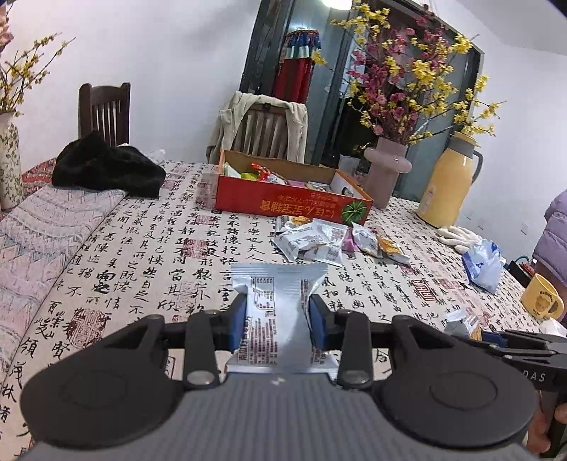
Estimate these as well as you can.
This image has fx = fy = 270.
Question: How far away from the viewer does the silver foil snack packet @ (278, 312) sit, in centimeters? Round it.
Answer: 13 centimeters

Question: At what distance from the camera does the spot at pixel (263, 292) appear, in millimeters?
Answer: 142 millimeters

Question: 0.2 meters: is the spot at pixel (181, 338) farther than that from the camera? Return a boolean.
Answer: false

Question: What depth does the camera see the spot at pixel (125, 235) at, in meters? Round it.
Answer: 0.35 meters

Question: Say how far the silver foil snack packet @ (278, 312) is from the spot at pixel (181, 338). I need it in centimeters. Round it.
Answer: 6 centimeters

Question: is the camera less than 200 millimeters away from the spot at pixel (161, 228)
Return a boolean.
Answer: false

